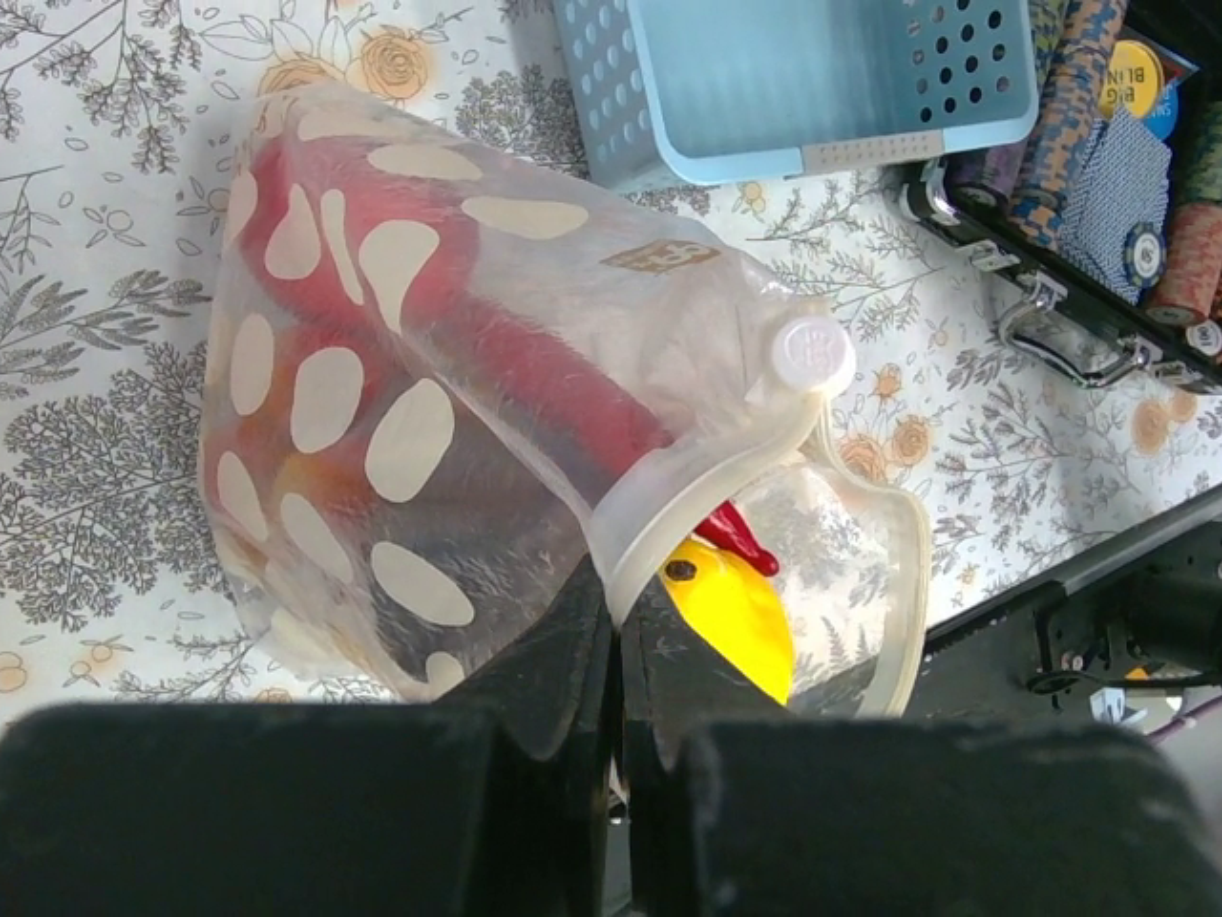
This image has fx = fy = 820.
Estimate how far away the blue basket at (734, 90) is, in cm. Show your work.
Real size ≈ 21.8 cm
Opposite edges: (575, 96), (1037, 96)
Size in pixels = 1037 - 575 = 462 px
Depth = focal length * real size / size in pixels = 820 * 21.8 / 462 = 38.7 cm
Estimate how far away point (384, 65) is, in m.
0.342
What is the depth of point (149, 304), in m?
0.313
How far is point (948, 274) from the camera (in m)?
0.481
